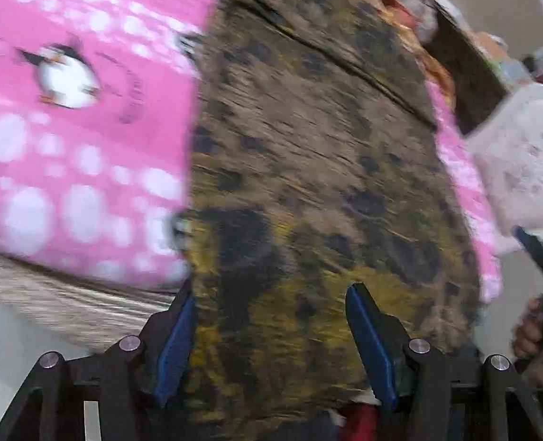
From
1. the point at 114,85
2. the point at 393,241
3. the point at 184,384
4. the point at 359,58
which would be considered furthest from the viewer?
the point at 359,58

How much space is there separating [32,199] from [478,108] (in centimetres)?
149.2

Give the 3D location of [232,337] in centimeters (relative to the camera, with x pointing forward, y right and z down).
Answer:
(11.4, -1.6, 4.9)

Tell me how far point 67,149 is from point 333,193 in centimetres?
16.6

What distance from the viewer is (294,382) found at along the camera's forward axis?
12.5 centimetres

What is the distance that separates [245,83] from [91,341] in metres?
0.18

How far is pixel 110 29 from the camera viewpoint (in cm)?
13.2

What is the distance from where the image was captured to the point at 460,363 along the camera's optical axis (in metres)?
0.07

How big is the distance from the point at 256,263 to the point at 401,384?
0.09 meters

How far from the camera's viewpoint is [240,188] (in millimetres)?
151

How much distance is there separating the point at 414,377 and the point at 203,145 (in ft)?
0.45

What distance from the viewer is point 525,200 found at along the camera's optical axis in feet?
1.96

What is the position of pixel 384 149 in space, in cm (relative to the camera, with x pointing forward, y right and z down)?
(28.5, 11.9, -7.5)

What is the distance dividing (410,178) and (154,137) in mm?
270

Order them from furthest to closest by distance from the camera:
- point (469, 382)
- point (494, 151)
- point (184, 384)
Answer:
point (494, 151)
point (184, 384)
point (469, 382)

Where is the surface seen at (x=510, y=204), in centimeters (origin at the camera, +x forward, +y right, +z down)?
(63.7, 68.9, -4.6)

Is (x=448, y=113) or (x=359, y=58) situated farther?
(x=448, y=113)

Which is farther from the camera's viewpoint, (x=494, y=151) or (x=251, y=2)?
(x=494, y=151)

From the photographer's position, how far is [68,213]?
0.290 ft

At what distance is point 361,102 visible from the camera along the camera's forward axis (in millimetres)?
301

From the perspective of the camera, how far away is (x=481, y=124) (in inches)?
40.01

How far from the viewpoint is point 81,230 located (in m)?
0.09

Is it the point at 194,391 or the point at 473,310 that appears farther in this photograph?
the point at 473,310
